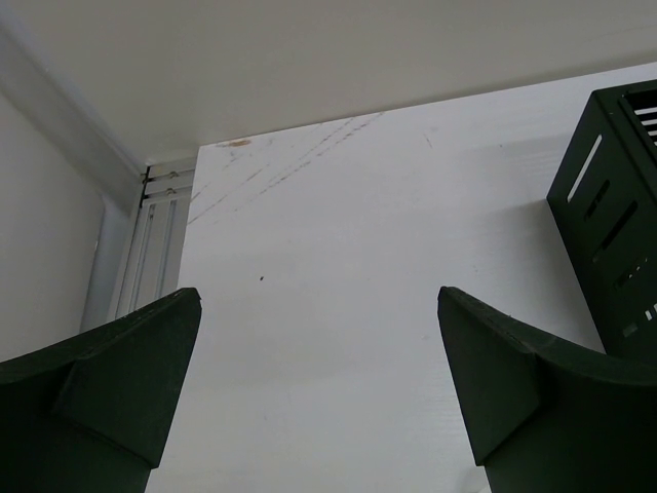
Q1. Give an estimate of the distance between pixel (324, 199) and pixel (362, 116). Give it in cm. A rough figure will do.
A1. about 13 centimeters

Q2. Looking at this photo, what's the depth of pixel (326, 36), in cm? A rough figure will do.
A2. about 42 centimeters

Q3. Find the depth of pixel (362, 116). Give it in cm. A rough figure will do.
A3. about 51 centimeters

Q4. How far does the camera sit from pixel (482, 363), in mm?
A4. about 106 millimeters

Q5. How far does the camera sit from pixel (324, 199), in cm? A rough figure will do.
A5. about 45 centimeters

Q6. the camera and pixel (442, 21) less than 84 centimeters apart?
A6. yes

